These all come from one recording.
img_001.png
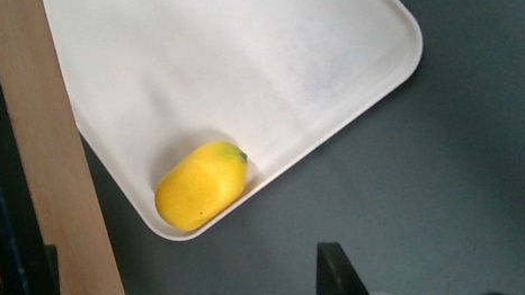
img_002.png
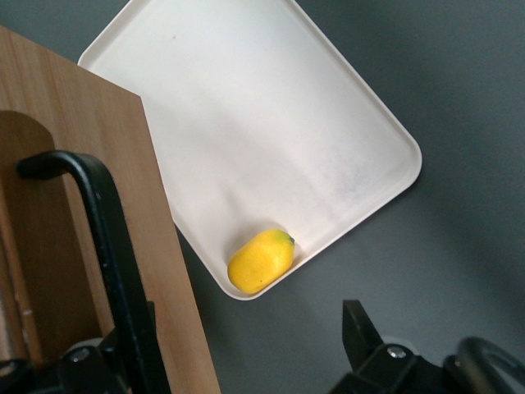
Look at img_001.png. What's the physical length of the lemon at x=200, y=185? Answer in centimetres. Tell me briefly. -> Estimated 7.9 centimetres.
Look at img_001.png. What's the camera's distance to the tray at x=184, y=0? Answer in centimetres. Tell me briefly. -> 36.3 centimetres or so.
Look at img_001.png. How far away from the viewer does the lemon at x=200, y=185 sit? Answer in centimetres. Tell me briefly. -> It's about 31.9 centimetres away.
